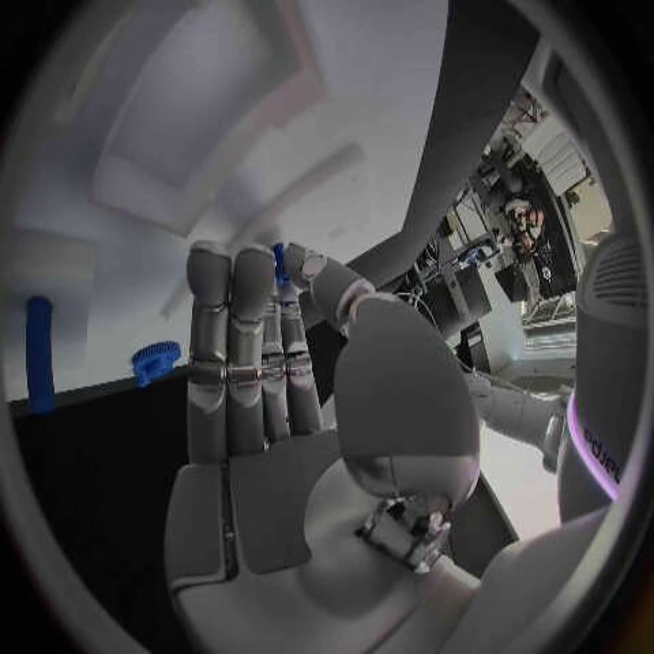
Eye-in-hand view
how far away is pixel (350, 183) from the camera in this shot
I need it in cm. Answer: 10.3 cm.
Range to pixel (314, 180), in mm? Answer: About 89 mm from the camera.
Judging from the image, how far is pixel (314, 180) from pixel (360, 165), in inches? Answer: 1.2 in
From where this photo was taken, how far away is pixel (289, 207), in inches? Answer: It's roughly 3.8 in from the lens.
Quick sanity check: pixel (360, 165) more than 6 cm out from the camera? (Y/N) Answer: Y.
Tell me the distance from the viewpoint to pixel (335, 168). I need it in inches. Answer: Pixel (335, 168) sits about 3.4 in away.
